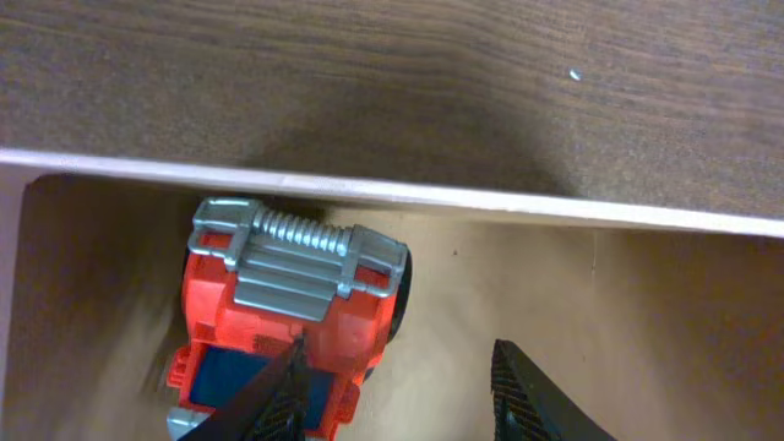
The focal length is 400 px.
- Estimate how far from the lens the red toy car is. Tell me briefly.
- 10.5 centimetres, roughly.
